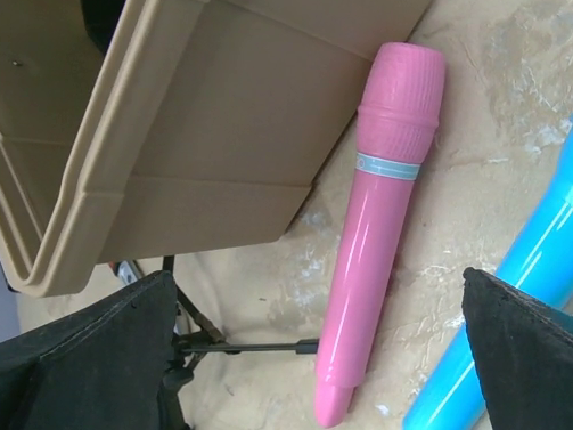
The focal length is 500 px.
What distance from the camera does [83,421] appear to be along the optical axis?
0.293 feet

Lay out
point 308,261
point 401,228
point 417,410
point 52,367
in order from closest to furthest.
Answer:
point 52,367 < point 417,410 < point 401,228 < point 308,261

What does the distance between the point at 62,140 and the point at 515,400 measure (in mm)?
310

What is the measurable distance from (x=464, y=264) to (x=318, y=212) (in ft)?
0.363

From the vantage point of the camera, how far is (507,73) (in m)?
0.255

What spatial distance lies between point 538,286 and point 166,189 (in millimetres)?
178

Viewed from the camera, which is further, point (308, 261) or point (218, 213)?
point (308, 261)

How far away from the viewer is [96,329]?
97 mm

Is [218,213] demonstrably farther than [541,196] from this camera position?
Yes

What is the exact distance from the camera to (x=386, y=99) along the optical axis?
257 millimetres

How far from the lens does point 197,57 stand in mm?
202

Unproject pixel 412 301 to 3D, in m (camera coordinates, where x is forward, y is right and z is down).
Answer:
(0.293, 0.076, 0.052)

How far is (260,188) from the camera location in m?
0.298

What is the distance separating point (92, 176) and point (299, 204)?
16.1 cm

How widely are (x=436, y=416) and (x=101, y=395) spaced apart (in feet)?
0.659

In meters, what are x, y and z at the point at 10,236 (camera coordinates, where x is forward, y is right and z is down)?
(0.257, -0.138, 0.011)

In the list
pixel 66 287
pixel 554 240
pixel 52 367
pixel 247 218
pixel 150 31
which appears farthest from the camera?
pixel 247 218

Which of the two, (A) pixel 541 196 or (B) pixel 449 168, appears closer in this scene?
(A) pixel 541 196

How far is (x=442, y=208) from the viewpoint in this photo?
0.280m

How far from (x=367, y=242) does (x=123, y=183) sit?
0.133m

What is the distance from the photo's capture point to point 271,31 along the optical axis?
0.719ft

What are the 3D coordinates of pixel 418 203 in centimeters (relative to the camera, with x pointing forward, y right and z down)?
(29.1, 7.9, -0.7)

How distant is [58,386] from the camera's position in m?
0.081
